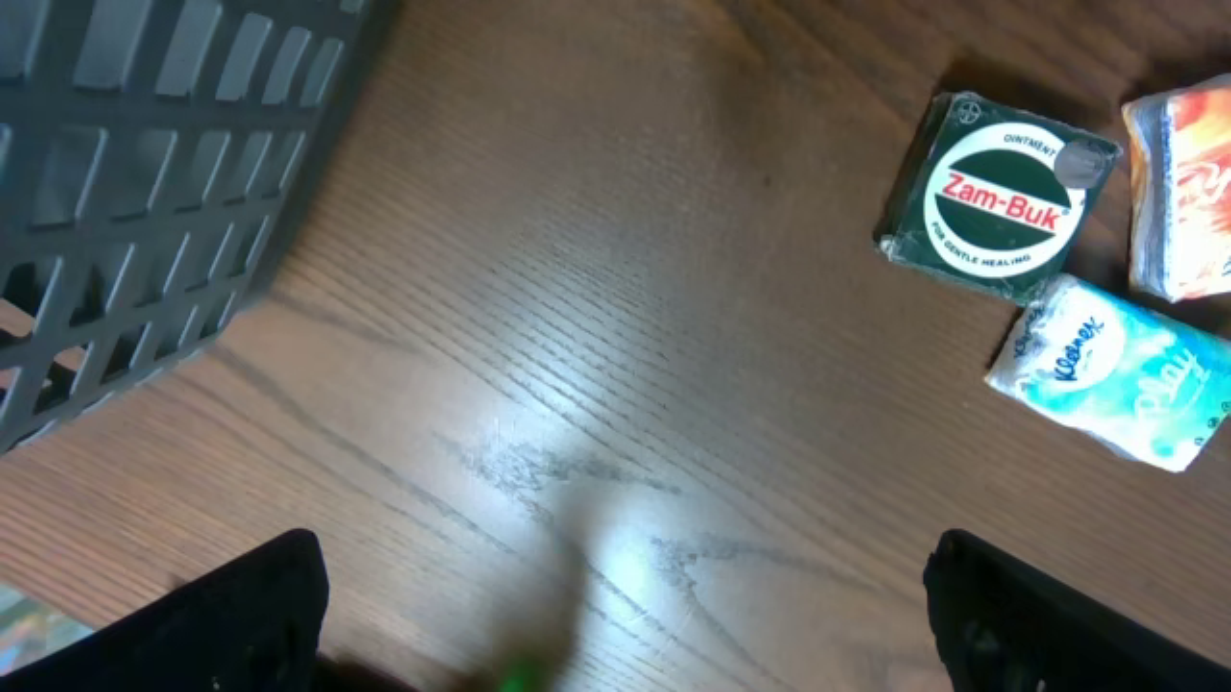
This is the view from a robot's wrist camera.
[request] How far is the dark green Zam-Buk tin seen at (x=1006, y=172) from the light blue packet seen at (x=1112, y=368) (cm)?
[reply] 8.5
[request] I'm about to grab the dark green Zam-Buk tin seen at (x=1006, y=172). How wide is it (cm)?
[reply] 6.4
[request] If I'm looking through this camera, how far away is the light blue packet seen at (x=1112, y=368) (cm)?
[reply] 23.3
